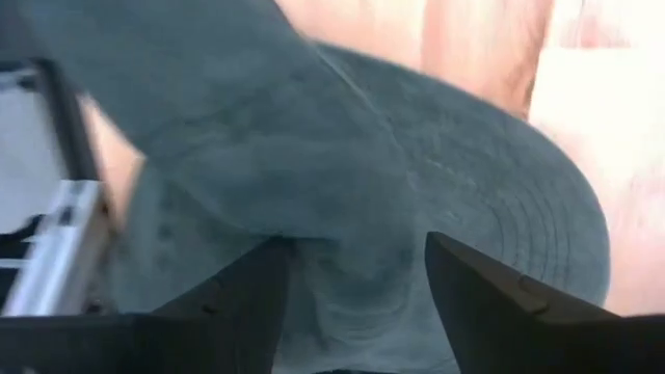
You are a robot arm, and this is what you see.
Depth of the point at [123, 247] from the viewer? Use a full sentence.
From where the picture was taken, the point at [123, 247] is about 15.1 cm away.
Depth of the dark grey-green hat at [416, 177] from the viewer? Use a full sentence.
From where the picture was taken, the dark grey-green hat at [416, 177] is about 13.8 cm away.
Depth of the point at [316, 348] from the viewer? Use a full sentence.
From where the picture was taken, the point at [316, 348] is about 13.4 cm away.
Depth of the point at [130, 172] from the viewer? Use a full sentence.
From where the picture was taken, the point at [130, 172] is about 16.5 cm away.
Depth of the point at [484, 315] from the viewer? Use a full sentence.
From where the picture was taken, the point at [484, 315] is about 7.4 cm away.
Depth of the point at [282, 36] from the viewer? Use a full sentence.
From where the picture was taken, the point at [282, 36] is about 12.2 cm away.
